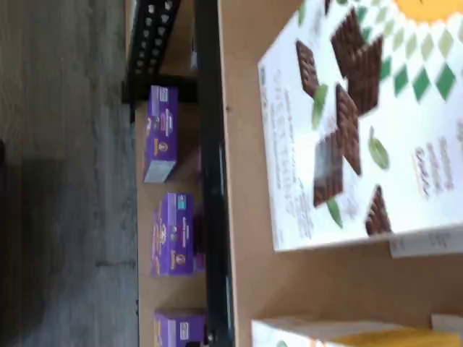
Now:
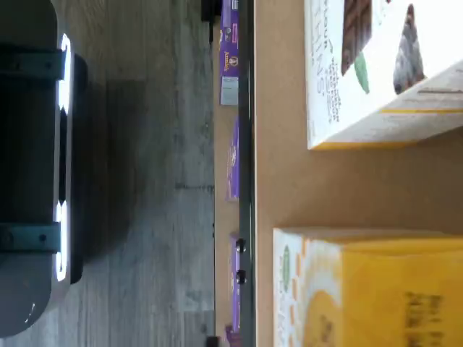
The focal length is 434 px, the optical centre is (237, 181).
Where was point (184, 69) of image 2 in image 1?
[105, 147]
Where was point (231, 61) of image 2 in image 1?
[160, 146]
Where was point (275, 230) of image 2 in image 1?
[254, 322]
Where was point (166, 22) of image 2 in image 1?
[86, 102]
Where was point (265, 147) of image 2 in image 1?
[242, 251]
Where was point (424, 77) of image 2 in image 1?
[391, 231]
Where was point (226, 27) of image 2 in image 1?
[155, 116]
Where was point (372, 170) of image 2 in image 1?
[324, 266]
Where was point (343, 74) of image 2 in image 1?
[315, 208]
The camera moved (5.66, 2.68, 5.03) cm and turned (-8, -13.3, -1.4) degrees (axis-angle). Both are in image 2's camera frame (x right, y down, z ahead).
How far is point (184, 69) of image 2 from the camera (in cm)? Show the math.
Match in image 1: (105, 147)
Lens distortion: small
Corrected for the turn = (105, 147) rotated by (8, 13.3, 1.4) degrees = (210, 85)
Shift in x = 210 − 184 = 26 px
Pixels from centre = 210 − 237 = -27 px
Depth = (focal length × move right − pixels from centre × move ahead) ÷ shift = (434 × 5.66 − (-27) × 5.03) ÷ 26 = (2456.44 − (-135.81)) ÷ 26 = 2592.25 ÷ 26 = 99.7 cm
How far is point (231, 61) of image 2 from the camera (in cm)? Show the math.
Match in image 1: (160, 146)
Lens distortion: small
Corrected for the turn = (160, 146) rotated by (8, 13.3, 1.4) degrees = (263, 84)
Shift in x = 263 − 231 = 32 px
Pixels from centre = 263 − 237 = 26 px
Depth = (focal length × move right − pixels from centre × move ahead) ÷ shift = (434 × 5.66 − 26 × 5.03) ÷ 32 = (2456.44 − 130.78) ÷ 32 = 2325.66 ÷ 32 = 72.7 cm
